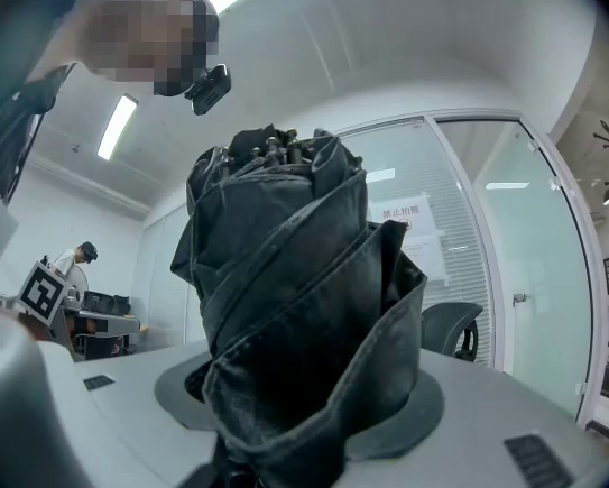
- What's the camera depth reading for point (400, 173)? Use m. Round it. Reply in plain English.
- 0.8 m, roughly.
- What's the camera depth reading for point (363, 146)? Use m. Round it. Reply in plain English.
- 1.0 m, roughly.
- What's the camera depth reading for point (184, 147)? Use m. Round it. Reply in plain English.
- 2.0 m, roughly.
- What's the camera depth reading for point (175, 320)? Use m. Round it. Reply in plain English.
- 1.3 m, roughly.
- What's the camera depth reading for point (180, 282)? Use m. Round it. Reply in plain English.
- 1.4 m, roughly.
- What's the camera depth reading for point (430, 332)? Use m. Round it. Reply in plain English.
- 0.4 m, roughly.
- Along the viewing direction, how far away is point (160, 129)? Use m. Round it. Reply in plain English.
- About 1.8 m.
